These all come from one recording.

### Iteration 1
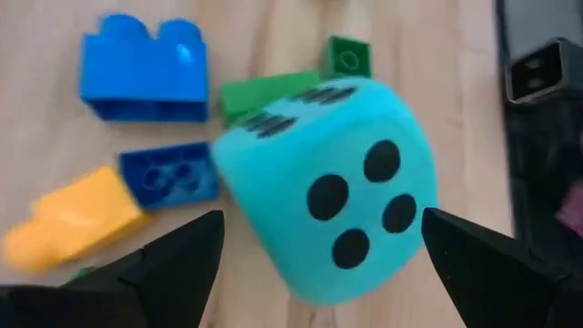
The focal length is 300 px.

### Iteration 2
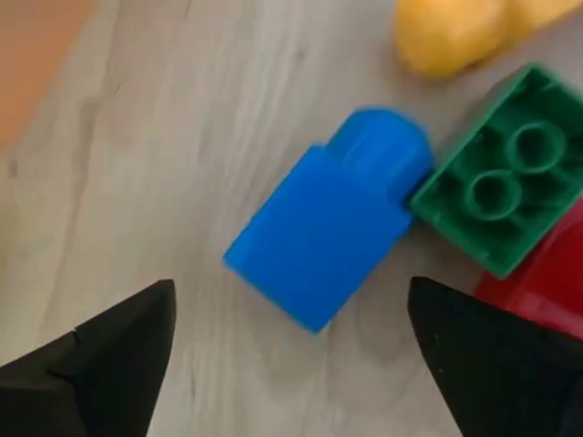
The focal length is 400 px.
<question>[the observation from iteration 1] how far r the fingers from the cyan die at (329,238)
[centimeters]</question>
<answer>1.5 centimetres.</answer>
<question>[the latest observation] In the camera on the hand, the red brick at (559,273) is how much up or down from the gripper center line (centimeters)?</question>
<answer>1.0 centimetres up.</answer>
